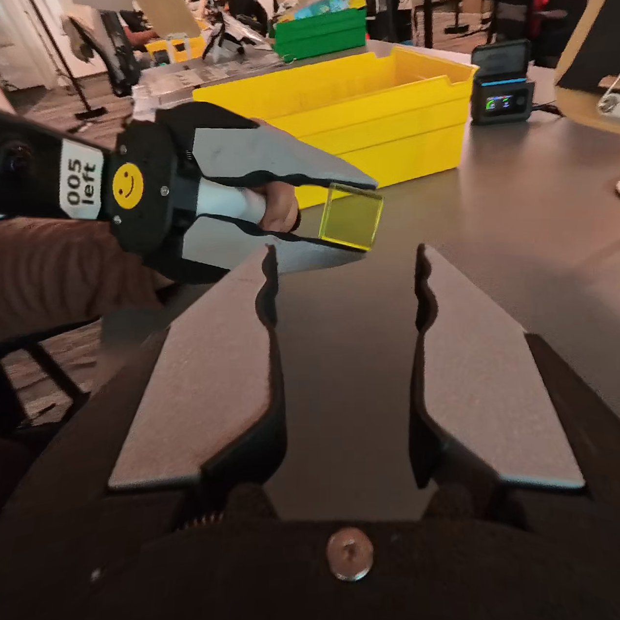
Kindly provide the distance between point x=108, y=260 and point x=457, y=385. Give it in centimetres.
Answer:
31.3 cm.
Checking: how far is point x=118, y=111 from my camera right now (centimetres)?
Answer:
470.0 cm.
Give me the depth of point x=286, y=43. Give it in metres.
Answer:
1.132 m.
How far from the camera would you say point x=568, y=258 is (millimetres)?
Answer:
278 mm.
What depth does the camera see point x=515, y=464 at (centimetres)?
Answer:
6.3 cm.
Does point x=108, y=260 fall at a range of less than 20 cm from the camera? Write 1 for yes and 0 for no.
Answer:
0
